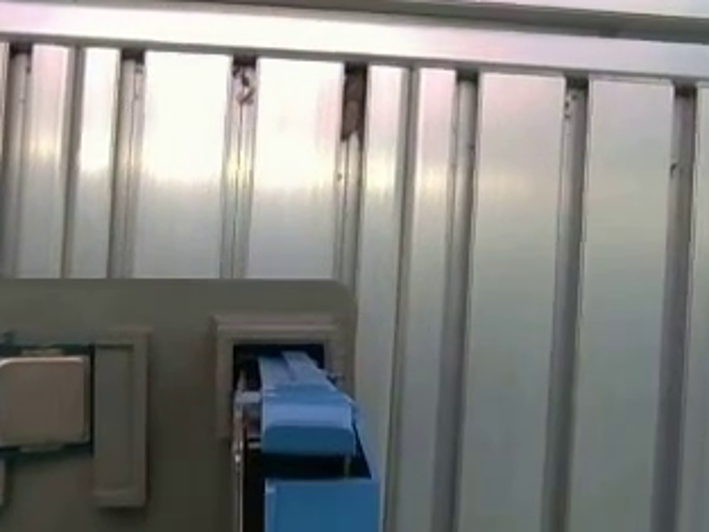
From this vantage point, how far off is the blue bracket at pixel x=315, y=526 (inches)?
6.3in
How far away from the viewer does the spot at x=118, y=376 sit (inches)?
11.6in
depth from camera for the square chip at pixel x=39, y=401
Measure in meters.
0.289m
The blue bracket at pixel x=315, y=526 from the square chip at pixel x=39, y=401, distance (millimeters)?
162mm
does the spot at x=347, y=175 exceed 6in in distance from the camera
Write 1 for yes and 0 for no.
1
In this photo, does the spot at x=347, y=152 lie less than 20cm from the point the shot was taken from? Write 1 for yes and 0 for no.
0
